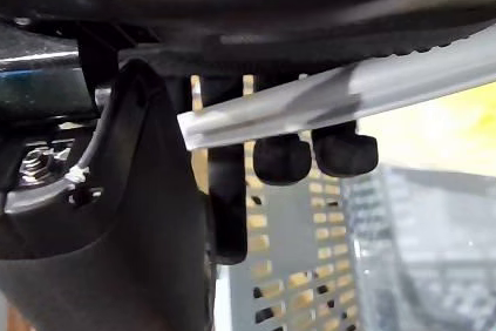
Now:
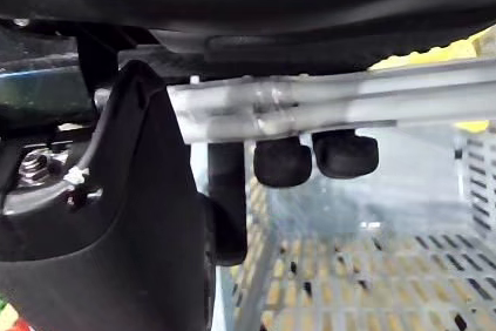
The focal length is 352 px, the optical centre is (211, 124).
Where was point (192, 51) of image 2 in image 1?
on the gripper
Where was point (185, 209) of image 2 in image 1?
on the gripper
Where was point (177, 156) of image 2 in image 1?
on the gripper
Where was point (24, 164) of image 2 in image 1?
on the gripper
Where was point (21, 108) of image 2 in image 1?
on the gripper
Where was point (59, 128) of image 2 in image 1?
moved
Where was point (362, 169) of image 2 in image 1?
on the gripper
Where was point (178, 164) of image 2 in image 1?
on the gripper
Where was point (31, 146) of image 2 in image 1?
on the gripper
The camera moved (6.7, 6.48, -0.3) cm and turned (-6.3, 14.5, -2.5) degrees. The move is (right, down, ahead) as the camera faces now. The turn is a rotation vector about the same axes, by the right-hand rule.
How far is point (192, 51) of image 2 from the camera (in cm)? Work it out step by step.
Match in image 1: it moves with the camera, so can't triangulate
Depth by eye ≈ 7.0 cm
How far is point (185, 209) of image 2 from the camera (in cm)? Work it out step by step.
Match in image 1: it moves with the camera, so can't triangulate
Depth by eye ≈ 7.8 cm
